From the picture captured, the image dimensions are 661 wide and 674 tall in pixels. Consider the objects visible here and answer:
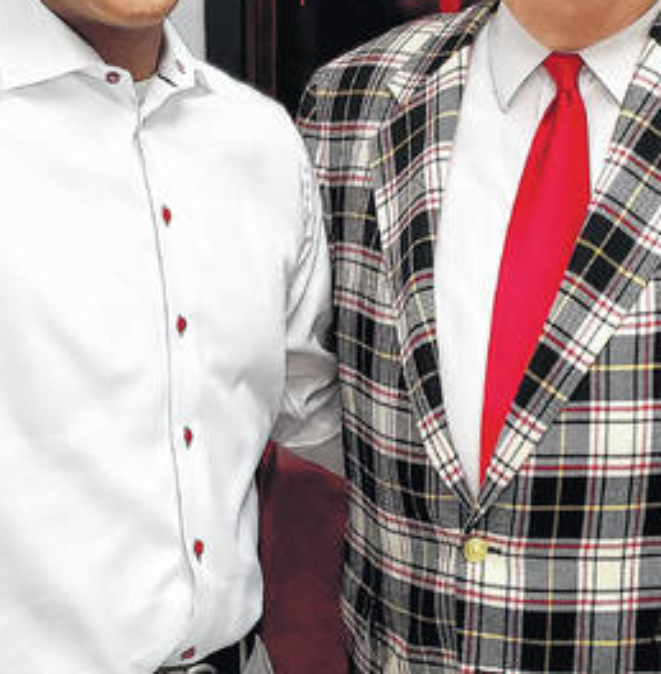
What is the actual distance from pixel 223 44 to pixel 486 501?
101 cm

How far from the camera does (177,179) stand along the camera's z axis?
4.67 feet

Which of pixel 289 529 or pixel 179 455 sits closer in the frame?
pixel 179 455

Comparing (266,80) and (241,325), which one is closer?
(241,325)

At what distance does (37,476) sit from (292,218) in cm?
40

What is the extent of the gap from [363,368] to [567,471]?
0.25 meters

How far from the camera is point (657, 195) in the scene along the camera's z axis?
54.9 inches

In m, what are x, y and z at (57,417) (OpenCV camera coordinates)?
(-0.25, 0.07, 1.34)

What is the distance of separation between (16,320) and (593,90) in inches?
24.9

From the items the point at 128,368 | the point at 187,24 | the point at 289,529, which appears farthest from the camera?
the point at 289,529

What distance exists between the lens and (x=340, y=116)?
1.62 metres

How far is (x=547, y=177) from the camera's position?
4.81 ft

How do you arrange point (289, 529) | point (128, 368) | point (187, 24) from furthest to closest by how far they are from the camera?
point (289, 529), point (187, 24), point (128, 368)

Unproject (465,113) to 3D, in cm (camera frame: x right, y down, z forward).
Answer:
(15, -24, 153)

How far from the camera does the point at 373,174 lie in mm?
1551

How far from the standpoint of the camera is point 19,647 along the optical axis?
4.36ft

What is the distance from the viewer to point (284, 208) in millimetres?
1528

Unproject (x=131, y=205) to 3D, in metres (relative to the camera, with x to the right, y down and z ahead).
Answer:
(-0.19, -0.13, 1.38)

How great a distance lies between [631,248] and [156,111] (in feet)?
1.62

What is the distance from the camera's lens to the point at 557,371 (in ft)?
4.57

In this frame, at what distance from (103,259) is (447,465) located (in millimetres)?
394

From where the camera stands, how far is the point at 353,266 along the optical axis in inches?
61.0

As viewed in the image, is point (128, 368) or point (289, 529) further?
point (289, 529)
